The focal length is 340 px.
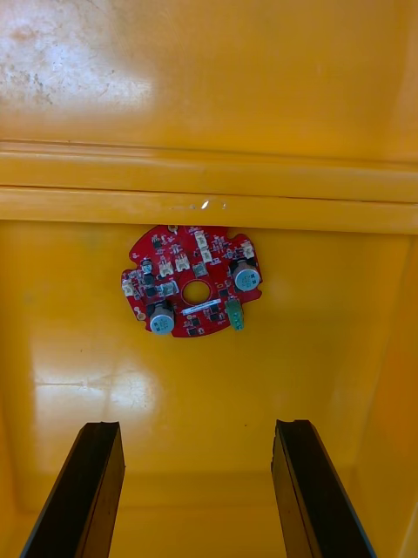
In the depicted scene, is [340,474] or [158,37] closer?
[158,37]

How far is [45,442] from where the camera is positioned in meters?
0.277

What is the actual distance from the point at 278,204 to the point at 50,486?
30.4 centimetres

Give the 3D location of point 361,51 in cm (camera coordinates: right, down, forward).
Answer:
(9.6, -13.1, 20.2)

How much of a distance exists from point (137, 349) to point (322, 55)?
22.8 cm

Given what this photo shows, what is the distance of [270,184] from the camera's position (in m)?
0.159

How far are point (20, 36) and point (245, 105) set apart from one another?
132 mm

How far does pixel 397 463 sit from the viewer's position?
0.842ft

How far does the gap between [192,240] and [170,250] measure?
0.052 feet

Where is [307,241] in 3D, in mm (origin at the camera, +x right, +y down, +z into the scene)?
(74, -20, 237)

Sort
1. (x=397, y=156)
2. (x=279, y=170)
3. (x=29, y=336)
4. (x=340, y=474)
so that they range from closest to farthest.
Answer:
1. (x=279, y=170)
2. (x=397, y=156)
3. (x=29, y=336)
4. (x=340, y=474)

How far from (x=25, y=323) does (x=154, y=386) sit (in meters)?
0.106

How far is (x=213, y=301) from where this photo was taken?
0.786ft

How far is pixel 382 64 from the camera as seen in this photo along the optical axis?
0.673 ft

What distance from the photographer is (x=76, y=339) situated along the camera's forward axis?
9.78 inches

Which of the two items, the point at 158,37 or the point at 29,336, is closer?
the point at 158,37

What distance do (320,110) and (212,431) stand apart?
253 mm

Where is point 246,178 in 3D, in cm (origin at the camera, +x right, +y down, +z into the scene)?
(2.1, -4.2, 15.8)

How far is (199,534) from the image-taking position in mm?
298

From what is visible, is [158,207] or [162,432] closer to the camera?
[158,207]

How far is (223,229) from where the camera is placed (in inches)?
8.52

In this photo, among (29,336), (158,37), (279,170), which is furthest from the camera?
(29,336)

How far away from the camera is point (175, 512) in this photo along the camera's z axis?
0.307 meters
